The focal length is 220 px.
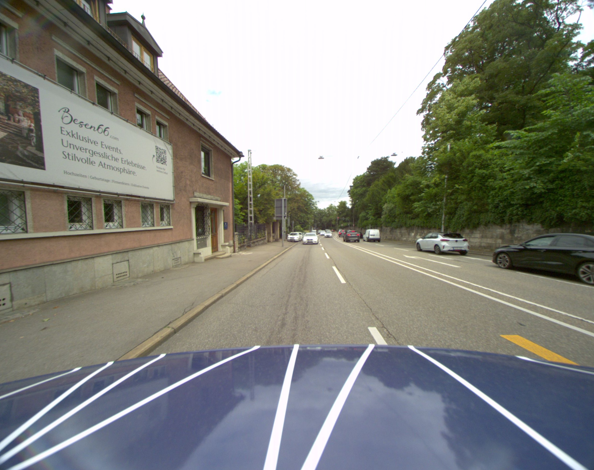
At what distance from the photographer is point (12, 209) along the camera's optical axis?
13.4ft

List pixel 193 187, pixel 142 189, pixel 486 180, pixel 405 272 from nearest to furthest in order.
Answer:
pixel 142 189, pixel 405 272, pixel 193 187, pixel 486 180

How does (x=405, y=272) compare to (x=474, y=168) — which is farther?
(x=474, y=168)

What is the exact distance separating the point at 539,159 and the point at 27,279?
729 inches

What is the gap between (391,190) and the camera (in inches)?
1267

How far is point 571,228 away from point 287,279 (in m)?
13.3

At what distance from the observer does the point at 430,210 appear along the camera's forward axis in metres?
21.6

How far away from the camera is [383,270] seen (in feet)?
29.3

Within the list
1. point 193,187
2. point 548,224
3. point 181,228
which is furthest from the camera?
point 548,224

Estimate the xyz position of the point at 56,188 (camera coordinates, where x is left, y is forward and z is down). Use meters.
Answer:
(4.99, 4.61, -0.95)

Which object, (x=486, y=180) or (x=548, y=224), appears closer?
(x=548, y=224)

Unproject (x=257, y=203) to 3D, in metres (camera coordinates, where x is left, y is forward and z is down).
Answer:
(4.55, 25.67, -3.58)

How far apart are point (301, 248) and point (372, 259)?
385 inches

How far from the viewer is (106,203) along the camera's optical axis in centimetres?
583

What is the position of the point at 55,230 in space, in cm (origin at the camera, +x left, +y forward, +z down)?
(503, 464, -10)

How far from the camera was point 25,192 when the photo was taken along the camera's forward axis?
414 cm

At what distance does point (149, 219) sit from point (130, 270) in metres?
1.87

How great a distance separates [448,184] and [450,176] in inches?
43.1

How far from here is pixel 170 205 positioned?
27.1 ft

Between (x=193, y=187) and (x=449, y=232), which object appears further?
(x=449, y=232)

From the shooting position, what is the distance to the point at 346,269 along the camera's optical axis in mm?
9217

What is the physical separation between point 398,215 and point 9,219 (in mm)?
33082

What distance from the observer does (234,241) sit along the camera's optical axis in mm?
14701
